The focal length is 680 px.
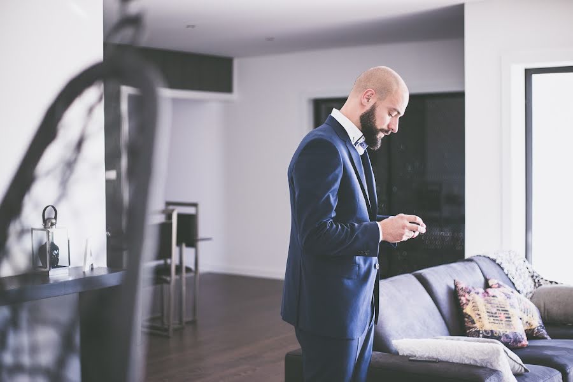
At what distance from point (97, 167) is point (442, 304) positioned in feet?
10.4

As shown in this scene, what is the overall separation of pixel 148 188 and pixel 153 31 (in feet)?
20.7

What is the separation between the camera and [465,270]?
381cm

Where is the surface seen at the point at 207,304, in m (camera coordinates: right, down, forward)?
(-0.77, 1.10, 6.63)

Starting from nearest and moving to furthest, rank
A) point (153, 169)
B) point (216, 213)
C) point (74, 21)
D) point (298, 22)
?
point (153, 169) → point (74, 21) → point (298, 22) → point (216, 213)

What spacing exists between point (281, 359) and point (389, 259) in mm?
2879

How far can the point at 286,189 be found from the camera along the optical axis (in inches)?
315

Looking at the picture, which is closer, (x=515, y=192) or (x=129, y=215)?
(x=129, y=215)

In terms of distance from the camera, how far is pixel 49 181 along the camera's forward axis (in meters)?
0.44

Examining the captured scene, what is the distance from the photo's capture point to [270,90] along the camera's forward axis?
318 inches

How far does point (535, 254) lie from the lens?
17.4 ft

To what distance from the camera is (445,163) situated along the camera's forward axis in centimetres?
695

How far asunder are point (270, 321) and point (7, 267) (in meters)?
5.54

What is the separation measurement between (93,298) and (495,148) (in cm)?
507

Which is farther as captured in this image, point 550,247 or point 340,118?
point 550,247

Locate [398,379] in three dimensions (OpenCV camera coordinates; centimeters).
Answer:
(41, 68, 246)

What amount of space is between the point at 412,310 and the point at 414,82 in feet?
14.1

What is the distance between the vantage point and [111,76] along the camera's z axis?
0.38 metres

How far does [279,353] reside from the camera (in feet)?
15.9

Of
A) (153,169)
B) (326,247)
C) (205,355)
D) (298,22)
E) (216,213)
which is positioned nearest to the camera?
(153,169)

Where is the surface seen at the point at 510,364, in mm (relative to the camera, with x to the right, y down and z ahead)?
(898, 694, 2715)

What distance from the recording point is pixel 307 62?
781 centimetres

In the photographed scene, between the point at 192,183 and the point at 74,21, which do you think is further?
the point at 192,183
